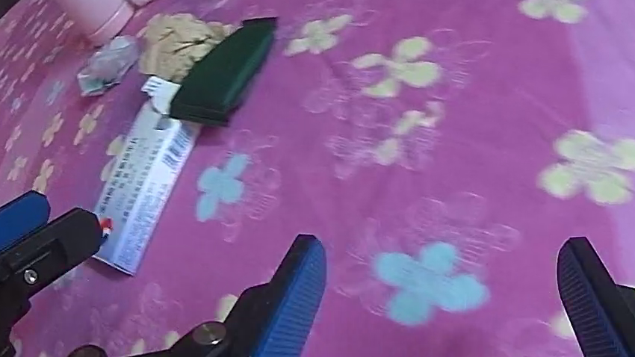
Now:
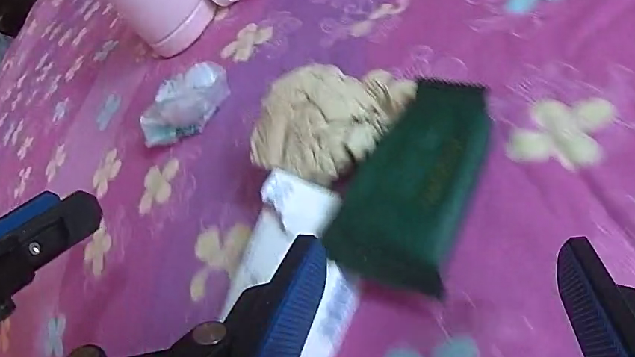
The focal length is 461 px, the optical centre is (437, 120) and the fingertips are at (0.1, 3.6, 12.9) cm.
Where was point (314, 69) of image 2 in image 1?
[177, 16]
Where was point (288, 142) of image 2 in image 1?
[159, 57]
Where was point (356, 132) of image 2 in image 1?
[197, 48]
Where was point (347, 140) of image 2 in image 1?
[191, 52]
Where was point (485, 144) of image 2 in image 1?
[268, 47]
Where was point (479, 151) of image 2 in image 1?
[263, 49]
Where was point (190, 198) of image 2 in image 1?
[108, 123]
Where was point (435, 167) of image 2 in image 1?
[236, 58]
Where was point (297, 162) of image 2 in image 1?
[163, 69]
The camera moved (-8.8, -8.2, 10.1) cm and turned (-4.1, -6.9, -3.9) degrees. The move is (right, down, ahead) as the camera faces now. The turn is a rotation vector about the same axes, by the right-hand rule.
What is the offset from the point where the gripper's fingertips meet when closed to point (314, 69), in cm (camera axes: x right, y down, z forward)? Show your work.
In image 1: (177, 16)
Lens distortion: too large to triangulate
Depth by eye: about 18.8 cm
Right of the camera: about -5.2 cm
Down from the camera: about -2.1 cm
From the fingertips = (right, down, depth) - fingertips = (-5.2, -2.1, 18.8) - (0.1, 3.6, 12.9) = (-5.3, -5.7, 5.9) cm
Would the fingertips close on that exact spot? no
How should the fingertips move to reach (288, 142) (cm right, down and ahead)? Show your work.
In image 1: (159, 57)
Lens distortion: too large to triangulate
Depth by eye: about 18.0 cm
Right of the camera: about -6.0 cm
Down from the camera: about 0.9 cm
From the fingertips = (right, down, depth) - fingertips = (-6.0, 0.9, 18.0) - (0.1, 3.6, 12.9) = (-6.1, -2.7, 5.1) cm
Would the fingertips close on that exact spot? no
